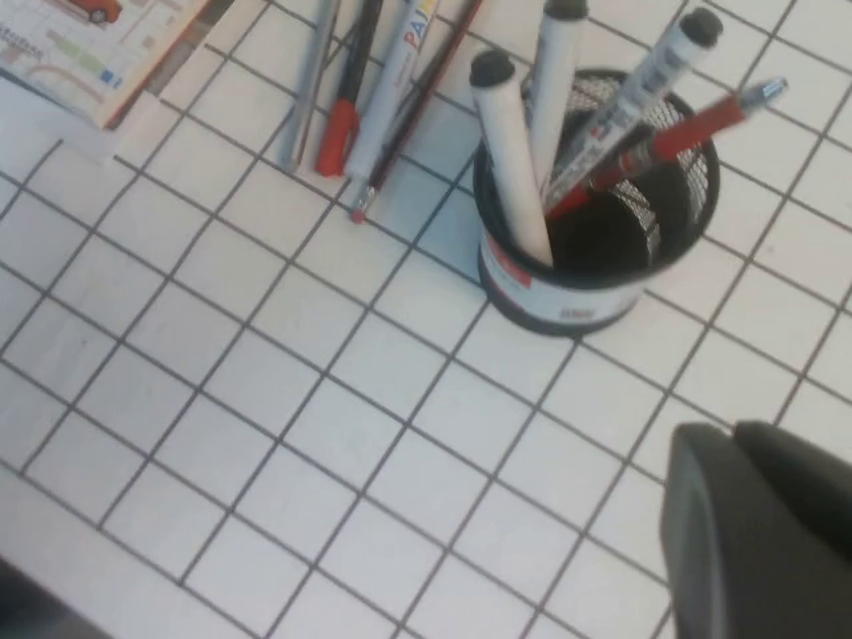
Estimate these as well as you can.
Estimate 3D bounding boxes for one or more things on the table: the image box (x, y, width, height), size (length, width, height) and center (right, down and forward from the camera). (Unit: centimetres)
- white paint marker: [546, 8, 177, 202], [5.9, 1.4, 13.8], [7.5, -6.8, 33.7] cm
- white paint marker: [470, 51, 82, 215], [5.9, 1.6, 13.4], [3.4, -4.7, 33.5] cm

